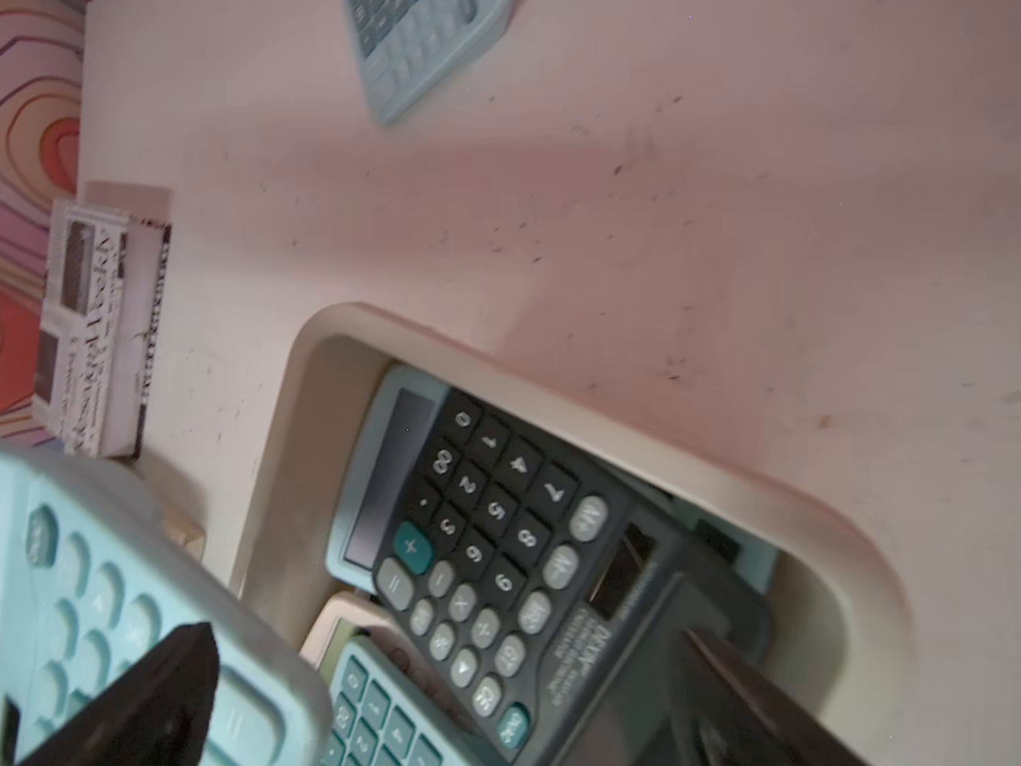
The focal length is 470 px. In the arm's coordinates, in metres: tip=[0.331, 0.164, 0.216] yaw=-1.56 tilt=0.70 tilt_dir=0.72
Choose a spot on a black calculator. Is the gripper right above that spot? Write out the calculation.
Black calculator: pixel (498, 534)
Going straight down, the gripper lands at: (572, 542)
Gap right in the image ≈ -0.032 m
Gap up in the image ≈ -0.002 m
Image right, in the arm's axes = (cos(yaw), sin(yaw)) = (cos(-1.56), sin(-1.56)) = (0.011, -1.000)
Image up, in the arm's axes = (-sin(yaw), cos(yaw)) = (1.000, 0.011)
Move = gap right × image right + gap up × image up = -0.032 × (0.011, -1.000) + (-0.002) × (1.000, 0.011) = (-0.002, 0.032) m
Target = tip + move = (0.331, 0.164) + (-0.002, 0.032) = (0.329, 0.196) m
Distance to move = √((-0.002)² + 0.032²) = 0.032 m
Lined up (within 0.02 m)? 0.032 ≥ 0.02, so no
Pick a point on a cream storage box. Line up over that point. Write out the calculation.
Cream storage box: pixel (832, 548)
Going straight down, the gripper lands at: (572, 542)
Gap right in the image ≈ 0.072 m
Gap up in the image ≈ 0.015 m
Image right, in the arm's axes = (cos(yaw), sin(yaw)) = (cos(-1.56), sin(-1.56)) = (0.011, -1.000)
Image up, in the arm's axes = (-sin(yaw), cos(yaw)) = (1.000, 0.011)
Move = gap right × image right + gap up × image up = 0.072 × (0.011, -1.000) + 0.015 × (1.000, 0.011) = (0.016, -0.072) m
Target = tip + move = (0.331, 0.164) + (0.016, -0.072) = (0.347, 0.092) m
Distance to move = √(0.016² + (-0.072)²) = 0.074 m
Already lined up (within 0.02 m)? 0.074 ≥ 0.02, so no
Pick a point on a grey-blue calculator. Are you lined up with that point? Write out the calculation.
Grey-blue calculator: pixel (427, 35)
Going straight down, the gripper lands at: (572, 542)
Gap right in the image ≈ -0.119 m
Gap up in the image ≈ 0.286 m
Image right, in the arm's axes = (cos(yaw), sin(yaw)) = (cos(-1.56), sin(-1.56)) = (0.011, -1.000)
Image up, in the arm's axes = (-sin(yaw), cos(yaw)) = (1.000, 0.011)
Move = gap right × image right + gap up × image up = -0.119 × (0.011, -1.000) + 0.286 × (1.000, 0.011) = (0.285, 0.122) m
Target = tip + move = (0.331, 0.164) + (0.285, 0.122) = (0.616, 0.286) m
Distance to move = √(0.285² + 0.122²) = 0.310 m
Lined up (within 0.02 m)? 0.310 ≥ 0.02, so no
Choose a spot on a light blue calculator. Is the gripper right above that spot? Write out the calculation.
Light blue calculator: pixel (79, 607)
Going straight down, the gripper lands at: (572, 542)
Gap right in the image ≈ -0.110 m
Gap up in the image ≈ -0.007 m
Image right, in the arm's axes = (cos(yaw), sin(yaw)) = (cos(-1.56), sin(-1.56)) = (0.011, -1.000)
Image up, in the arm's axes = (-sin(yaw), cos(yaw)) = (1.000, 0.011)
Move = gap right × image right + gap up × image up = -0.110 × (0.011, -1.000) + (-0.007) × (1.000, 0.011) = (-0.008, 0.110) m
Target = tip + move = (0.331, 0.164) + (-0.008, 0.110) = (0.323, 0.274) m
Distance to move = √((-0.008)² + 0.110²) = 0.110 m
Lined up (within 0.02 m)? 0.110 ≥ 0.02, so no
